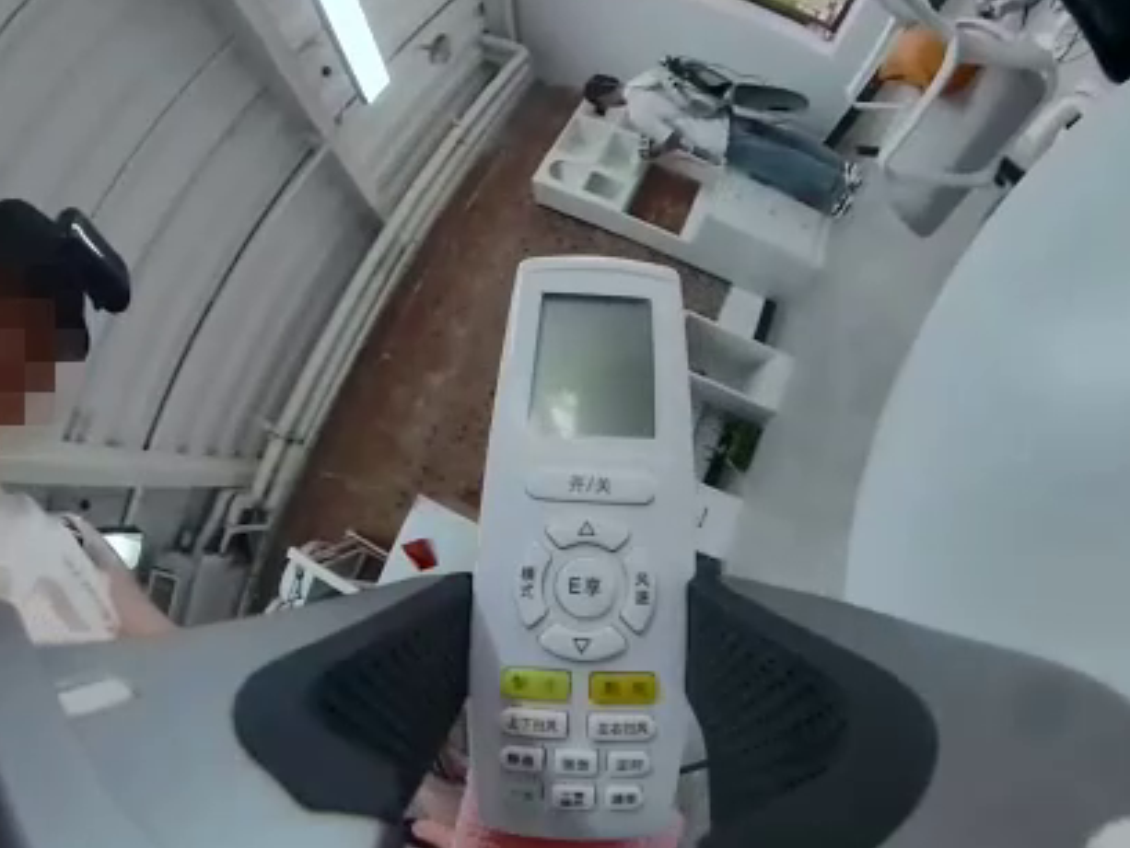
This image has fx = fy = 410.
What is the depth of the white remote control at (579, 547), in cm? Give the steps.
Physical span: about 4.9 cm
Opposite edges: (482, 544), (692, 552)
Span in the image = sqrt((692 - 482)^2 + (552 - 544)^2) = 210 px
Depth = focal length * physical span / span in the image = 410 * 4.9 / 210 = 9.6 cm
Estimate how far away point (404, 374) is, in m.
2.669
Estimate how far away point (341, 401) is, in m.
2.625
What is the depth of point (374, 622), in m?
0.064
